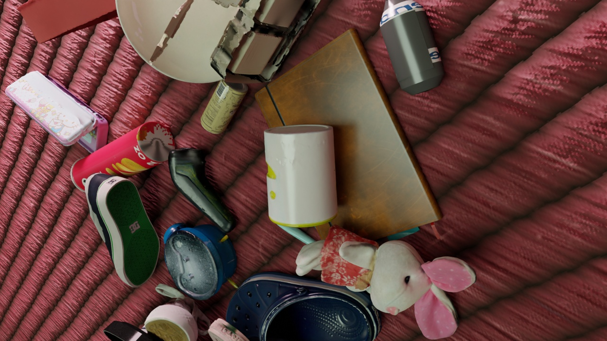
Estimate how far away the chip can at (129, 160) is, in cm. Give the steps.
Edge pixels: (72, 181), (171, 133)
True span parallel to the image plane: about 18.9 cm
Apparent span = sqrt((171 - 72)^2 + (181 - 133)^2) = 110 px
Focal length: about 440 px
Depth = focal length * true span / apparent span = 440 * 18.9 / 110 = 75.6 cm
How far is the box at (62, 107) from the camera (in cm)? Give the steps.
Edge pixels: (17, 79), (103, 146)
True span parallel to the image plane: about 20.4 cm
Apparent span = sqrt((103 - 17)^2 + (146 - 79)^2) = 109 px
Depth = focal length * true span / apparent span = 440 * 20.4 / 109 = 82.3 cm
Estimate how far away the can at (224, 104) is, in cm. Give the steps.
Edge pixels: (235, 83), (209, 132)
True span parallel to the image plane: about 7.7 cm
Apparent span = sqrt((235 - 209)^2 + (132 - 83)^2) = 55 px
Depth = focal length * true span / apparent span = 440 * 7.7 / 55 = 61.6 cm
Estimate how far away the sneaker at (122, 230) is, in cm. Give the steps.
Edge pixels: (94, 173), (144, 283)
True span parallel to the image plane: about 20.9 cm
Apparent span = sqrt((144 - 94)^2 + (283 - 173)^2) = 121 px
Depth = focal length * true span / apparent span = 440 * 20.9 / 121 = 76.0 cm
